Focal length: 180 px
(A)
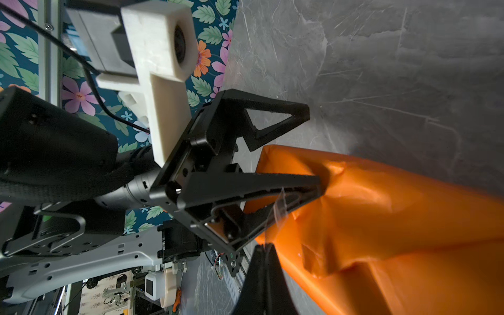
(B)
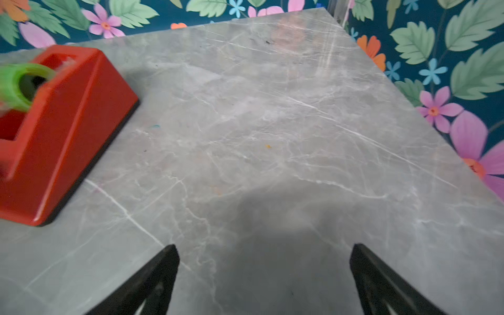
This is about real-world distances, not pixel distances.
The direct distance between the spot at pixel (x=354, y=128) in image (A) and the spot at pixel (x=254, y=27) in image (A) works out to 365mm.
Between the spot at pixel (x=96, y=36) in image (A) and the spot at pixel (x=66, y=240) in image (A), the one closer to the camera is the spot at pixel (x=96, y=36) in image (A).
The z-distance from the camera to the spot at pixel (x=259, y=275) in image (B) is 132mm.
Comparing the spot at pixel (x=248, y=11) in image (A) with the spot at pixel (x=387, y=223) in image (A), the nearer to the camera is the spot at pixel (x=387, y=223) in image (A).
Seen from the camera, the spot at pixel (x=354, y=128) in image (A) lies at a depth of 222mm.
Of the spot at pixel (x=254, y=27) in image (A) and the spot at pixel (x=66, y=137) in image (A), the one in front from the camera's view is the spot at pixel (x=66, y=137) in image (A).
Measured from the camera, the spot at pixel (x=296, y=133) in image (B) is 200mm away.
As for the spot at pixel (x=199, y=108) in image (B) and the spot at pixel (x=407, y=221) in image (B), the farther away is the spot at pixel (x=199, y=108) in image (B).
